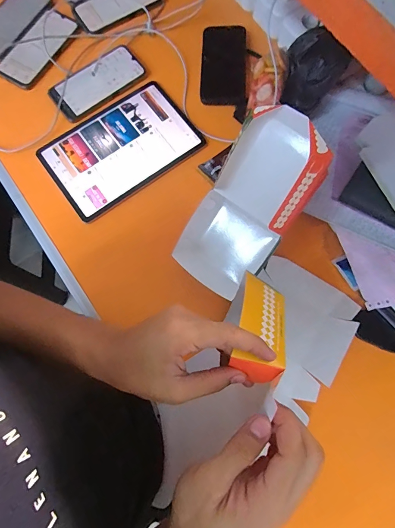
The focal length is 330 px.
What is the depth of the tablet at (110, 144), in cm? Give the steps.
Opposite edges: (59, 188), (179, 108)
Physical span across the view ≈ 25.1 cm
Apparent span = sqrt((179 - 59)^2 + (188 - 108)^2) = 144 px
Distance from the camera = focal length * physical span / apparent span = 330 * 25.1 / 144 = 57.5 cm
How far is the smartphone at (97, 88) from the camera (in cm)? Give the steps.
Opposite edges: (59, 107), (136, 58)
Physical span across the view ≈ 16.6 cm
Apparent span = sqrt((136 - 59)^2 + (107 - 58)^2) = 91 px
Distance from the camera = focal length * physical span / apparent span = 330 * 16.6 / 91 = 60.2 cm
